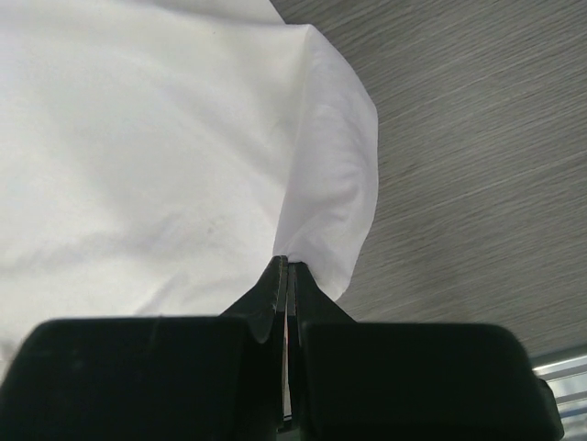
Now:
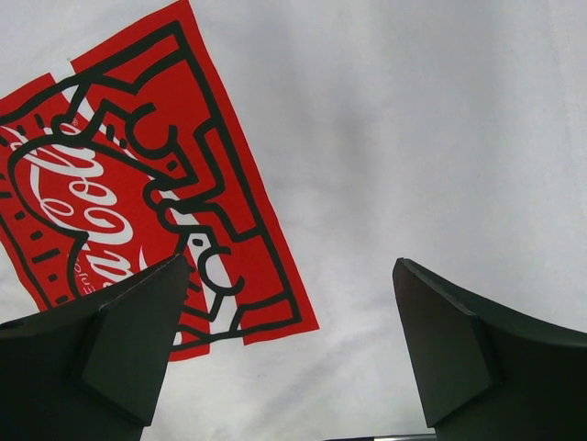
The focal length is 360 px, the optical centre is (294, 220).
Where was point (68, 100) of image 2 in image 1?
out of view
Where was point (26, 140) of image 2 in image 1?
out of view
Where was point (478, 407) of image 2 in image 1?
on the gripper
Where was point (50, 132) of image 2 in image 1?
out of view
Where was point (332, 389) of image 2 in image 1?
hidden
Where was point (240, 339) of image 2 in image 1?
hidden
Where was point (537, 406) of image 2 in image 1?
on the gripper
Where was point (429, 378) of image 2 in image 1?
on the gripper
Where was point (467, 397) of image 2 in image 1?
on the gripper
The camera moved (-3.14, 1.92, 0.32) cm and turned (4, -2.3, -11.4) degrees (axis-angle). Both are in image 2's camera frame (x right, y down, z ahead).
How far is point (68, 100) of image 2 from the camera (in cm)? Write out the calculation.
Match in image 1: out of view, so can't triangulate
Depth ≈ 26.9 cm
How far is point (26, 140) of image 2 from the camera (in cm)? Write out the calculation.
Match in image 1: out of view, so can't triangulate
Depth ≈ 28.7 cm
